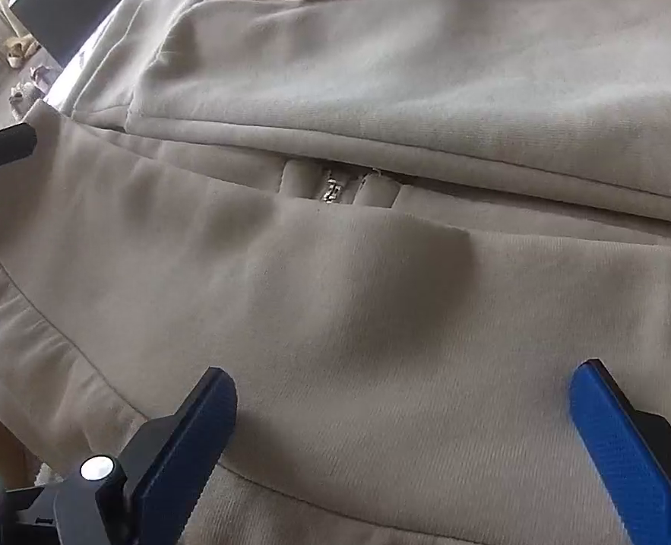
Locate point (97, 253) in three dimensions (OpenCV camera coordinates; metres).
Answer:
(-0.105, -0.007, 0.187)

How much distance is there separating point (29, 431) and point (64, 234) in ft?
0.32

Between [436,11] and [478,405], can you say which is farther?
[436,11]

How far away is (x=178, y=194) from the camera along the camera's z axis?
175mm

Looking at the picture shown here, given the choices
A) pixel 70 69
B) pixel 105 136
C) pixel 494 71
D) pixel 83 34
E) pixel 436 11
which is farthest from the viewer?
pixel 83 34

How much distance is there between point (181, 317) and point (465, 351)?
94 mm

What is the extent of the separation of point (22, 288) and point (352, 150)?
176 mm

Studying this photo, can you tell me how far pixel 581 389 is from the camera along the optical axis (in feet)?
0.32

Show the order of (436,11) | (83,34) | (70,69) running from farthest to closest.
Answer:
(83,34)
(70,69)
(436,11)

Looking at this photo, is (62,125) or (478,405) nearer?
(478,405)

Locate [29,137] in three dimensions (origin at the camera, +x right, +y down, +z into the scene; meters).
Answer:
(-0.174, -0.071, 0.213)

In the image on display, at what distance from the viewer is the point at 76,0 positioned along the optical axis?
1.14 m

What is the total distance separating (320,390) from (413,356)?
2.7cm

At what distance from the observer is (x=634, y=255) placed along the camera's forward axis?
110mm

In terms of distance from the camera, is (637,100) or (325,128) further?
(325,128)

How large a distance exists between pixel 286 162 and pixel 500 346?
99 millimetres

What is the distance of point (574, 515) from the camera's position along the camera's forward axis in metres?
0.09

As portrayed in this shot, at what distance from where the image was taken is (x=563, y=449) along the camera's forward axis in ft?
0.33

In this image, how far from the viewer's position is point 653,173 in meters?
0.11

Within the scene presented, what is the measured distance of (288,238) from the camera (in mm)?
148

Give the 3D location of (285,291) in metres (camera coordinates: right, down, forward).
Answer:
(-0.015, 0.006, 0.142)

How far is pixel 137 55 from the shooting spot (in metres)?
0.24

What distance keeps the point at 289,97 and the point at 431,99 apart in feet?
0.18
